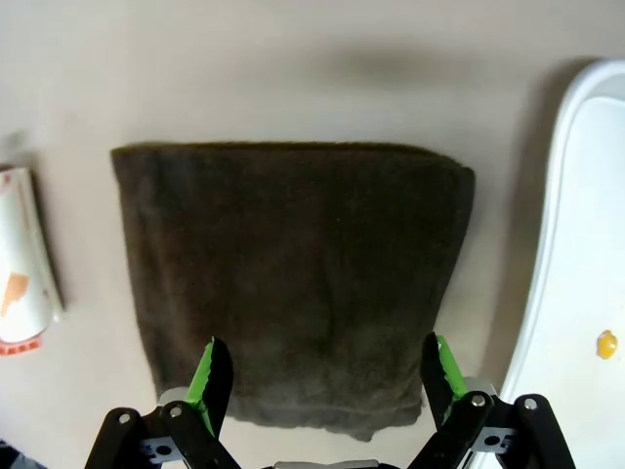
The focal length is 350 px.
Out of point (85, 261) and point (305, 150), which is closer in?
point (305, 150)
Out of point (125, 256) and point (568, 77), which is closer in?
point (568, 77)
Judging from the image, how far is point (588, 371) from the cloth at (294, 283), in centimetres?
19.4
I'm checking: the cloth at (294, 283) further than 39 cm from the camera? True or false?
False.
Estimate depth: point (588, 371). Give it in centimetres.
16.5
Tell me how far into the scene point (140, 178) sits, measured from the camera. Give it in centimetres.
16.1
